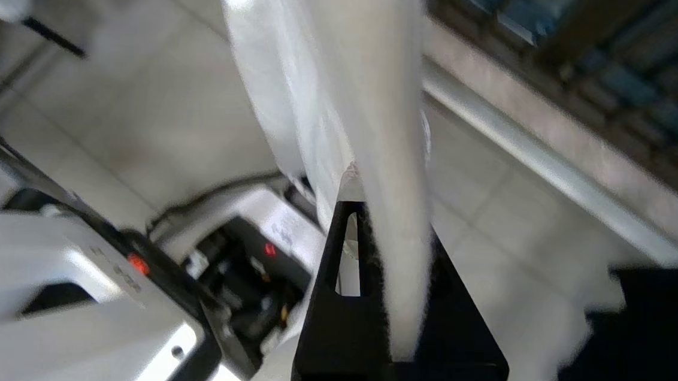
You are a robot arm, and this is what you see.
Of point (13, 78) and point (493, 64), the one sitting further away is point (13, 78).
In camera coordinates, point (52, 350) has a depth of 26 cm.
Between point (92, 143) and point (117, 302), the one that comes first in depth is point (117, 302).
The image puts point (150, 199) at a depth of 133 cm.
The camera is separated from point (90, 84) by 140 cm.
